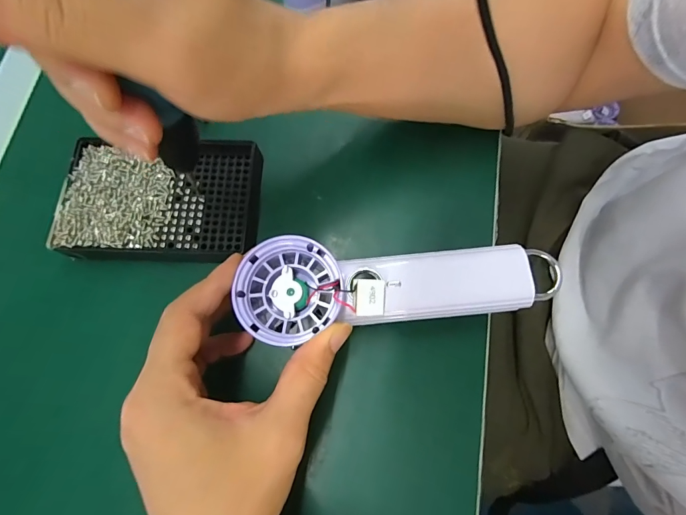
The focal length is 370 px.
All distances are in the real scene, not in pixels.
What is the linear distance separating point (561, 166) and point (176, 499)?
472 mm

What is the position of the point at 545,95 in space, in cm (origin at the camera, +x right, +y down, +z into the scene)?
(14.2, -11.4, 26.3)

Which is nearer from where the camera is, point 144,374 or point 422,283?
point 144,374

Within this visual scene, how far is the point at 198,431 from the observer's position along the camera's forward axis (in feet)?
0.534

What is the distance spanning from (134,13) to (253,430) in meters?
0.165

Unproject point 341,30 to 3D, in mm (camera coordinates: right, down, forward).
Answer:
(0, -110, 181)

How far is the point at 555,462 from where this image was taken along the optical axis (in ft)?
1.254

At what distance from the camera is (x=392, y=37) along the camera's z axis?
0.635 ft

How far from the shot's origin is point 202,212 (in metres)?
0.272

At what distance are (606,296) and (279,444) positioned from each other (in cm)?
30.3

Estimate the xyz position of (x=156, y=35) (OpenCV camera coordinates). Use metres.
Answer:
(-0.061, -0.073, 0.123)

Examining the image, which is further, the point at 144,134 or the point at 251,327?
the point at 251,327

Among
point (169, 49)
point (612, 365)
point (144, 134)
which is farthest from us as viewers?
point (612, 365)

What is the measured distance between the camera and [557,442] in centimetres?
37.6

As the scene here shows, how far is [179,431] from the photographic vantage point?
16.1 centimetres

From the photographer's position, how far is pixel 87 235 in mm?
259

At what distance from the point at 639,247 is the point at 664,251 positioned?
0.82 inches

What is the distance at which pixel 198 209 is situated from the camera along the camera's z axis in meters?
0.273

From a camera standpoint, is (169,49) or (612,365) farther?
(612,365)

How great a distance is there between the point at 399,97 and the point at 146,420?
0.698 ft

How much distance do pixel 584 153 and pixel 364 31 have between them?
1.195 feet

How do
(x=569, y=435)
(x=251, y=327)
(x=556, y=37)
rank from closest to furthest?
(x=251, y=327) < (x=556, y=37) < (x=569, y=435)

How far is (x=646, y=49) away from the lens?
0.748 ft
